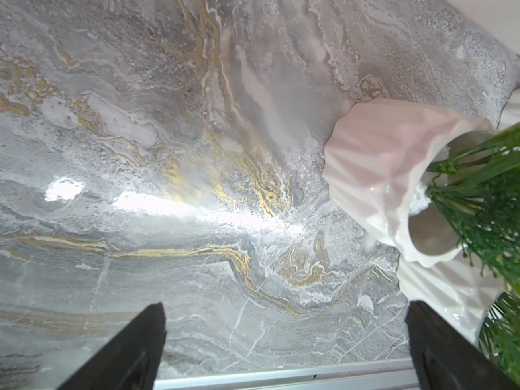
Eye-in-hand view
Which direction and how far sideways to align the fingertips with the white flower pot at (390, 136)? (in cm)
5.9 right
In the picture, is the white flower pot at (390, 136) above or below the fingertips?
above
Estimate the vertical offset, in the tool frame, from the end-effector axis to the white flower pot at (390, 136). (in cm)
3.1 up
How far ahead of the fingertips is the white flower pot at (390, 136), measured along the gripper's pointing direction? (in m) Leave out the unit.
0.082
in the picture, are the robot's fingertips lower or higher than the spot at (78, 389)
higher
